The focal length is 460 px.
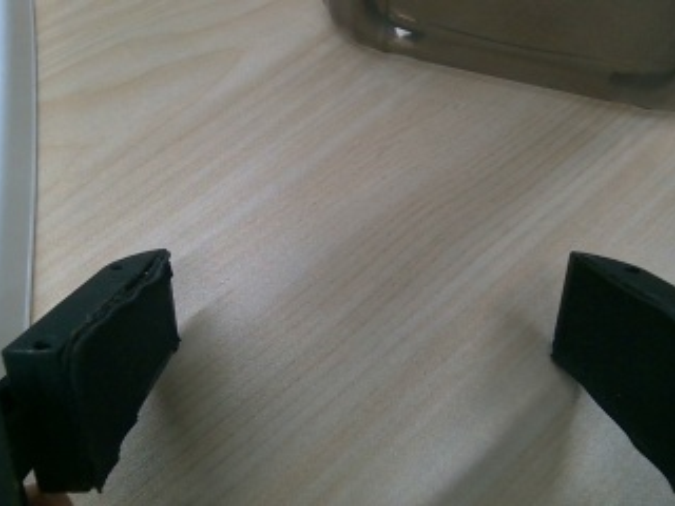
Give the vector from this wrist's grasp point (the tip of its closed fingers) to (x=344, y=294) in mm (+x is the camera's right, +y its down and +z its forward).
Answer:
(-5, 2, -5)

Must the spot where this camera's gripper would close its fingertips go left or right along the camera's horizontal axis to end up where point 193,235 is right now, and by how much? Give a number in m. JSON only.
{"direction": "left", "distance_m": 0.043}

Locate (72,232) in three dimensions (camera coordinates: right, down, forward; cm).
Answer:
(-6.7, -0.5, 11.3)

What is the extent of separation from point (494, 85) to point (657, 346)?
0.317 feet

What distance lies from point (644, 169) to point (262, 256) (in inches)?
4.20

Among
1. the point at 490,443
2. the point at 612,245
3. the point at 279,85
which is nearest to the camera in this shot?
the point at 490,443

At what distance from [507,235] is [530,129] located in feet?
0.122

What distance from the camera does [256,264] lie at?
0.365ft

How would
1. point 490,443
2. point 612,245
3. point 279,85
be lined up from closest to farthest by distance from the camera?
point 490,443 < point 612,245 < point 279,85

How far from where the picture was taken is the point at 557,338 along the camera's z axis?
0.100m

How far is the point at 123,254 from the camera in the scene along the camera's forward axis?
111 mm

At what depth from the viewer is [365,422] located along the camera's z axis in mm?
96

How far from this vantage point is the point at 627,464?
0.093 metres

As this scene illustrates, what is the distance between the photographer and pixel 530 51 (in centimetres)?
14.6

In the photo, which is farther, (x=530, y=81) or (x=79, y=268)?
(x=530, y=81)

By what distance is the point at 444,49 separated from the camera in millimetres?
146

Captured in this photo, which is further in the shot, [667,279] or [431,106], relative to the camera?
[431,106]

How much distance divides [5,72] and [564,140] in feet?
0.557

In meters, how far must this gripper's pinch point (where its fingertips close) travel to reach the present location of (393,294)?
0.009

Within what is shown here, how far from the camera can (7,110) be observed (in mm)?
131

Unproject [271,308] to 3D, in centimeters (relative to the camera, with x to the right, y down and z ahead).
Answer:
(-1.5, 1.3, 10.6)

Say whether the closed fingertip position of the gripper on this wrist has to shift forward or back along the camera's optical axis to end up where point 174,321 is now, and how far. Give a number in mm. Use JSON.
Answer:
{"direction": "back", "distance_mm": 21}

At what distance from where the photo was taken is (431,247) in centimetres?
11.5

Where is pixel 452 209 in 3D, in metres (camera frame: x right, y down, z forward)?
(0.030, -0.011, 0.120)

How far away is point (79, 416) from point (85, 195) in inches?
3.01

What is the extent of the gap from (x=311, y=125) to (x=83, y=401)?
9.5cm
